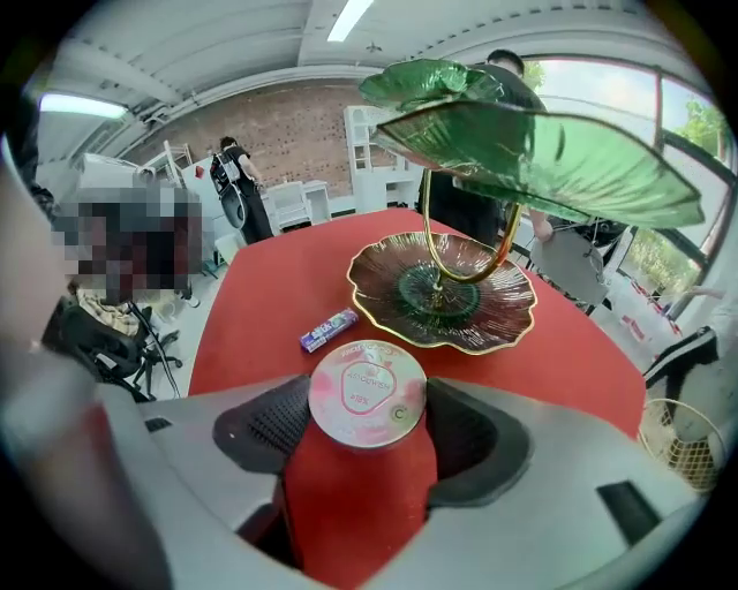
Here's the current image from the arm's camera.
Input: distance from the point at 272,154 to the tiered leaf stand at 467,248?
Output: 345.0 cm
Input: Distance between the purple wrapped stick at 331,331 and the pink round tin at 367,391 please
Output: 13.6 cm
Input: What's the spatial distance between the point at 295,236 and the point at 315,406?
Output: 51.5 cm
Input: Depth of the tiered leaf stand at 467,248 from the viewer?
Output: 27.3 cm
Input: Which lies at a shorter distance from the camera: the purple wrapped stick at 331,331 or the pink round tin at 367,391?
Output: The pink round tin
Input: For the point at 323,137 and the point at 324,405, whose distance to the camera is larger?
Output: The point at 323,137
Input: By how much does the camera's distance to the point at 295,236 exceed its distance to the point at 496,303?
Output: 30.0 cm
Input: distance camera the point at 272,154
Output: 223.2 cm
